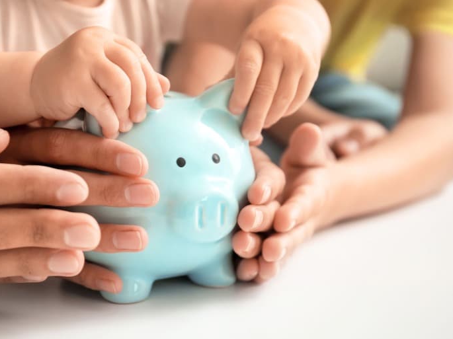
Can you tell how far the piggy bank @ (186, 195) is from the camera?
468 mm.

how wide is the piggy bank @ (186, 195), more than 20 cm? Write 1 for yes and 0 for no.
0

